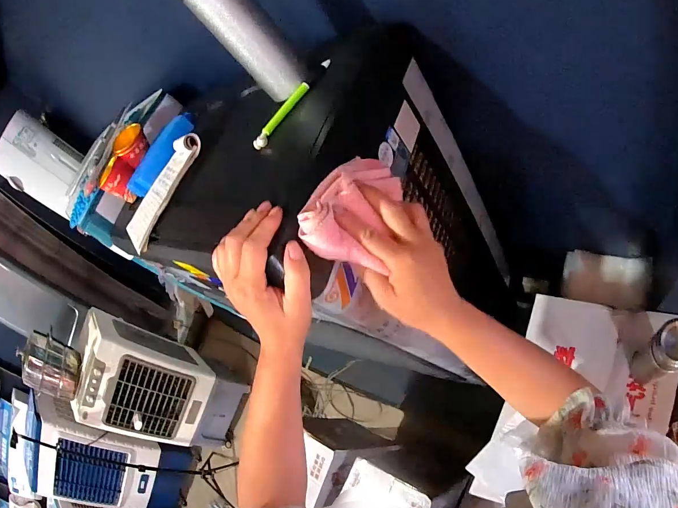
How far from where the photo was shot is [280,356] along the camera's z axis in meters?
0.30

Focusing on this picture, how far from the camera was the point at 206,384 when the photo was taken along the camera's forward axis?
165.7 centimetres

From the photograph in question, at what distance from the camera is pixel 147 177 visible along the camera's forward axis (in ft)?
1.82

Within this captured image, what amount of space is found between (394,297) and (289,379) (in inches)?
4.78

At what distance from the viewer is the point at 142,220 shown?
50.6 centimetres

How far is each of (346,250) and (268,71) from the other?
0.820ft

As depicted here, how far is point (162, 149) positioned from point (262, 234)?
1.372 feet

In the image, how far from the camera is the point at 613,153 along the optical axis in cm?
46.2

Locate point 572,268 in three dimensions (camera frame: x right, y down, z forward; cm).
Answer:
(56.4, 4.1, 72.5)

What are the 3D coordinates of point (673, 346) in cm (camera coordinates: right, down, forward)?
(46.3, 14.3, 31.5)

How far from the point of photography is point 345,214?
29.9cm

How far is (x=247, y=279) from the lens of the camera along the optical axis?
27.8 cm

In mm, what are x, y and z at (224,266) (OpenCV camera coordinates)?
(-99, 12, 294)

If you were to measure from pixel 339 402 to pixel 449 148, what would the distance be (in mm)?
1430

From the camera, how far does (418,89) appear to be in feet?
1.43

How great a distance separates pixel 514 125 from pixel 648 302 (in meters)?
0.51

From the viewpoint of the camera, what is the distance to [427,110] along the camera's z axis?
1.509 ft
